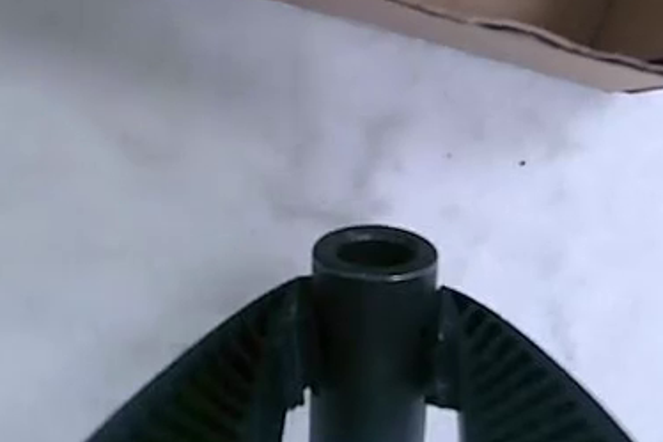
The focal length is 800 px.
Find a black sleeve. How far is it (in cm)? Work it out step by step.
Position in the image: (373, 361)
Endpoints: (303, 347), (433, 360)
Apparent span = sqrt((433 - 303)**2 + (360 - 347)**2) = 131 px
Actual span ~ 2.1 cm
Distance from the camera = focal length * actual span / apparent span = 800 * 2.1 / 131 = 12.8 cm
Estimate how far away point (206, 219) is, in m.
0.15
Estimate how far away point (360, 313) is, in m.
0.12
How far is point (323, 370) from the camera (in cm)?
12.8
